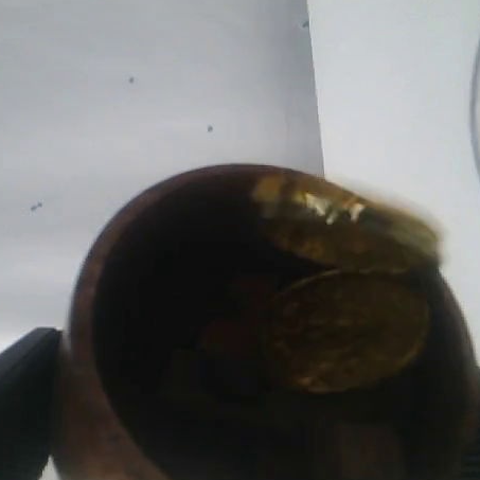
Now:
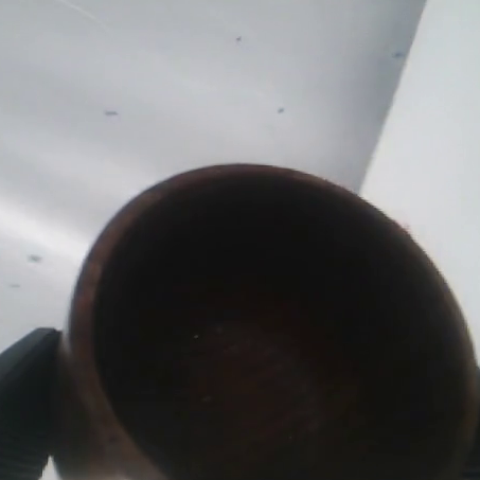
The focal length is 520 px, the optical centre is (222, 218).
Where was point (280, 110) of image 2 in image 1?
[207, 128]
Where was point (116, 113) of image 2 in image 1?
[42, 202]
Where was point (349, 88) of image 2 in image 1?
[269, 76]
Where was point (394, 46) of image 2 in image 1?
[297, 14]
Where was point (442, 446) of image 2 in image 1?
on the gripper
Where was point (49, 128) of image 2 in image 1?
out of view
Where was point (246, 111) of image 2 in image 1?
[173, 144]
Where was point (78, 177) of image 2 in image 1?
[35, 276]
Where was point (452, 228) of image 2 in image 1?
[418, 195]
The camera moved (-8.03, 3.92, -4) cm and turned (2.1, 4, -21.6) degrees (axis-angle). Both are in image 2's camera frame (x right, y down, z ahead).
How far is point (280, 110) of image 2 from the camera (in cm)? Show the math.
Same point in image 1: (207, 128)
Lens distortion: small
With the camera's turn undone = (207, 128) rotated by (-2.1, -4, 21.6) degrees = (202, 141)
Disparity in x = 202 − 280 = -78 px
Pixels from centre = 202 − 222 = -20 px
Depth = (focal length × move right − pixels from centre × move ahead) / disparity = (520 × (-8.03) − (-20) × (-4)) / (-78) = (-4175.6 − 80) / (-78) = -4255.6 / (-78) = 54.6 cm
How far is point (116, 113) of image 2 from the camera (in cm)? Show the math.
Same point in image 1: (42, 202)
Lens distortion: small
With the camera's turn undone = (42, 202) rotated by (-2.1, -4, 21.6) degrees = (17, 147)
Disparity in x = 17 − 116 = -99 px
Pixels from centre = 17 − 222 = -205 px
Depth = (focal length × move right − pixels from centre × move ahead) / disparity = (520 × (-8.03) − (-205) × (-4)) / (-99) = (-4175.6 − 820) / (-99) = -4995.6 / (-99) = 50.5 cm
